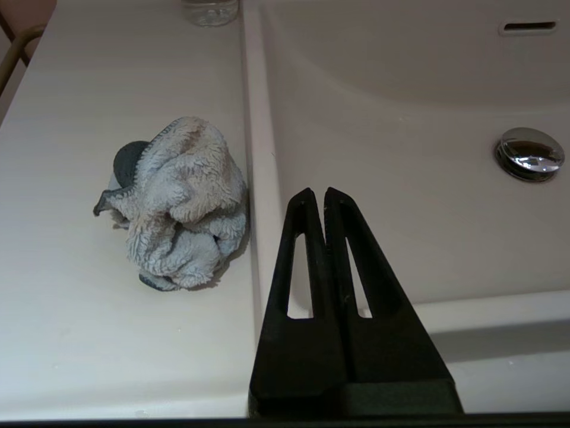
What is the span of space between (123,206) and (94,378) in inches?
4.09

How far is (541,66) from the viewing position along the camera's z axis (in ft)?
1.456

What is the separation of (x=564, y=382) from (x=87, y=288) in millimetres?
299

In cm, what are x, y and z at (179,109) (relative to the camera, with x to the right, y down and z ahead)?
(-9.9, -9.8, 36.6)

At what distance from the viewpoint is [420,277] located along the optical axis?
0.308m

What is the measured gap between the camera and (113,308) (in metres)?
0.251

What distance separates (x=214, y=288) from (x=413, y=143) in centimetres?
25.9

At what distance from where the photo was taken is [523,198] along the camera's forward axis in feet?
1.202

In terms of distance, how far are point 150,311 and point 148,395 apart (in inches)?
2.01

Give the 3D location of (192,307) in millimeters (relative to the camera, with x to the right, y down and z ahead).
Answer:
(-61, 61, 252)

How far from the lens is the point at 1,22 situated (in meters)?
0.506

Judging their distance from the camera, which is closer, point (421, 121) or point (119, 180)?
point (119, 180)

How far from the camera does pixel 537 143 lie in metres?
0.400

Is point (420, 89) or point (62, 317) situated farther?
point (420, 89)

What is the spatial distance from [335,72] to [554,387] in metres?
0.343

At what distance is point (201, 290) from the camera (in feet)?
0.847

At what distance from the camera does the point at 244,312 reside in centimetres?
25.0

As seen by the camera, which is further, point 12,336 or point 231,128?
point 231,128

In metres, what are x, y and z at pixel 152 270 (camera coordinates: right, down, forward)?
(-0.079, 0.033, 0.230)

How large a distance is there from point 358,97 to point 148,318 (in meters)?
0.314

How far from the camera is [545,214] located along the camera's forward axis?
0.355 metres
